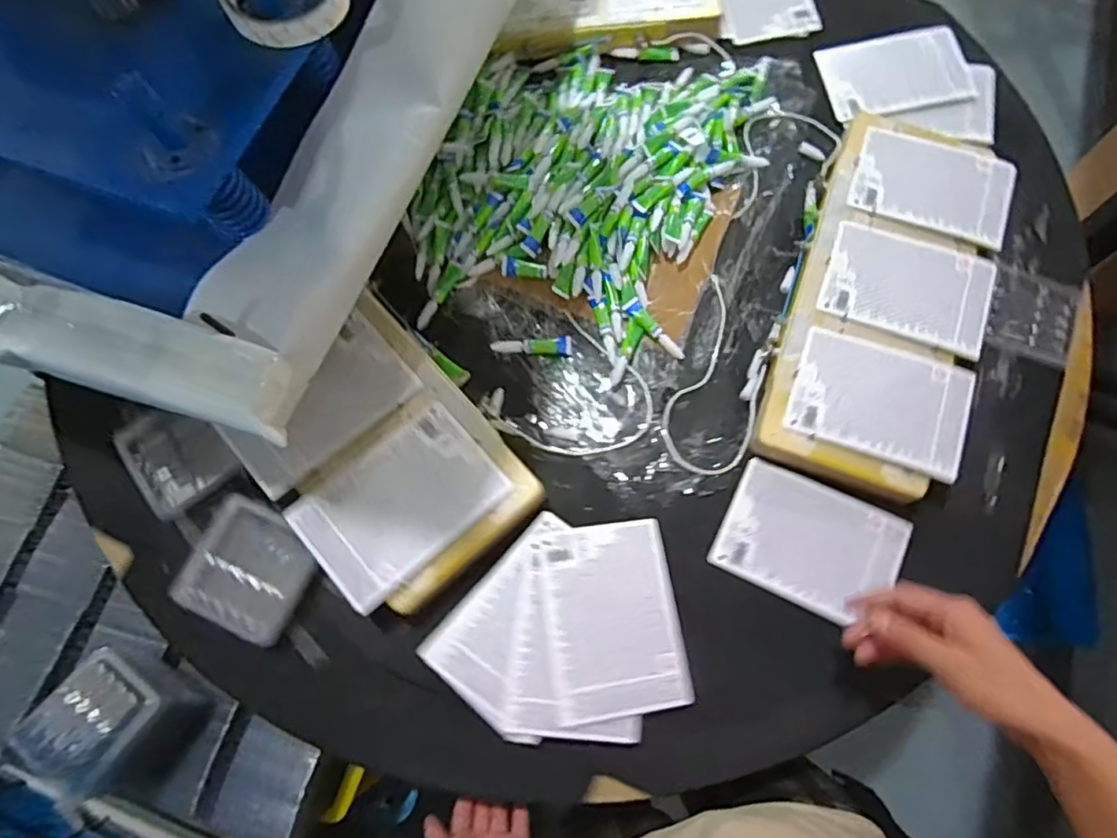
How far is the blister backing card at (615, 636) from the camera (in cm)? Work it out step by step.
Opposite edges: (592, 525), (631, 716)
Actual span ≈ 17.9 cm
Span in the image = √((631 - 592)² + (716 - 525)²) = 195 px
Focal length ≈ 590 px
Depth = focal length × actual span / span in the image = 590 × 17.9 / 195 = 54.2 cm
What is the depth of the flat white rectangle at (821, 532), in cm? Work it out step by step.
Opposite edges: (727, 508), (895, 581)
Actual span ≈ 17.9 cm
Span in the image = √((895 - 727)² + (581 - 508)²) = 183 px
Depth = focal length × actual span / span in the image = 590 × 17.9 / 183 = 57.7 cm
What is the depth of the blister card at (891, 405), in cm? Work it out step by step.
Opposite edges: (794, 377), (967, 428)
Actual span ≈ 17.8 cm
Span in the image = √((967 - 794)² + (428 - 377)²) = 180 px
Depth = focal length × actual span / span in the image = 590 × 17.8 / 180 = 58.3 cm
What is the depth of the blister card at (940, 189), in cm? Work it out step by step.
Opposite edges: (856, 160), (1010, 207)
Actual span ≈ 17.8 cm
Span in the image = √((1010 - 856)² + (207 - 160)²) = 161 px
Depth = focal length × actual span / span in the image = 590 × 17.8 / 161 = 65.2 cm
